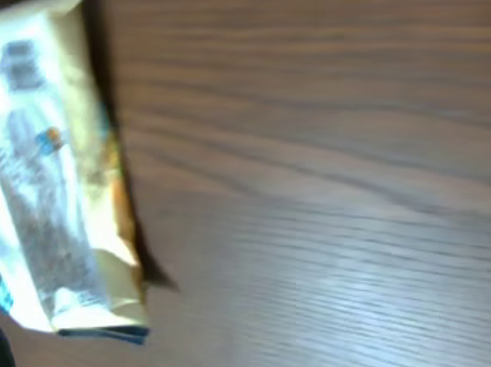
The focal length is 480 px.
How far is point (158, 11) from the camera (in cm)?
26.0
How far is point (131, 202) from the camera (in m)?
0.305
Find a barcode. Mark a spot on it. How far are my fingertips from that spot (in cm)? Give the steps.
Where the fingertips would meet: pixel (243, 354), depth ≈ 9.5 cm
Barcode: pixel (18, 67), depth ≈ 25.0 cm
Forward = object depth − fingertip depth = 25.0 − 9.5 = 15.5 cm
Right of the fingertips ≈ -11.7 cm
Down from the fingertips ≈ -9.2 cm
Straight-line distance = √(forward² + right² + down²) = √(15.5² + (-11.7)² + (-9.2)²) = 21.5 cm
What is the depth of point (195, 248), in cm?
29.3
